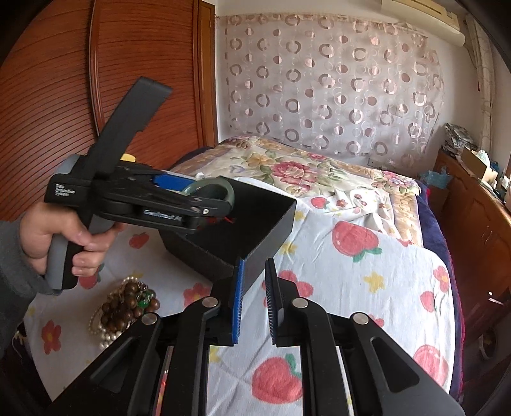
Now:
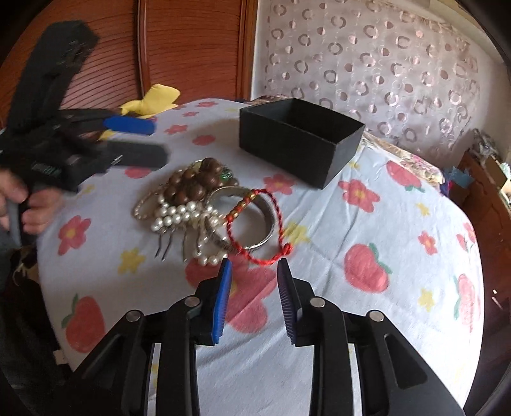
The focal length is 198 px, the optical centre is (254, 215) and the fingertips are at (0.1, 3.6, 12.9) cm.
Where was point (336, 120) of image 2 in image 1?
[270, 199]
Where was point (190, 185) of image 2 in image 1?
[116, 313]
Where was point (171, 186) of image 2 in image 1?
[104, 314]
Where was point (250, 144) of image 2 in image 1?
[172, 251]
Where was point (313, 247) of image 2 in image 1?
[222, 366]
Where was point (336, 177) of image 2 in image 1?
[260, 276]
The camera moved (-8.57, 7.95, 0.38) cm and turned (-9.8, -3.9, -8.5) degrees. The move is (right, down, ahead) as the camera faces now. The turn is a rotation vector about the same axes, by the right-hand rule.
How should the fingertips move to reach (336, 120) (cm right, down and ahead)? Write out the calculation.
Match in image 1: (270, 199)
Lens distortion: too large to triangulate
Depth ≈ 25.3 cm
Right of the camera ≈ 12.2 cm
Down from the camera ≈ -14.3 cm
From the fingertips = (right, down, depth) − fingertips = (12.2, -14.3, 25.3) − (0.1, 3.6, 12.9) = (12.1, -17.9, 12.4) cm
Between the fingers? no
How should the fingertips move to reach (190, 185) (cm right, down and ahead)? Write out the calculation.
Match in image 1: (116, 313)
Lens distortion: too large to triangulate
Depth ≈ 15.7 cm
Right of the camera ≈ -5.3 cm
Down from the camera ≈ -2.5 cm
From the fingertips = (right, down, depth) − fingertips = (-5.3, -2.5, 15.7) − (0.1, 3.6, 12.9) = (-5.4, -6.1, 2.8) cm
Between the fingers? no
